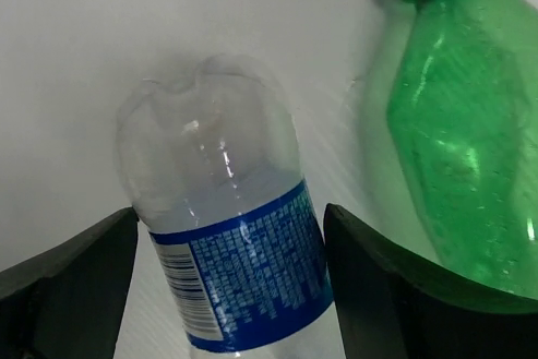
Give your best guess for how wide the blue label at (247, 276) is. (Unit: inches) Answer: 1.9 in
please estimate depth for the green bottle
(Unit: inches) Answer: 5.0 in
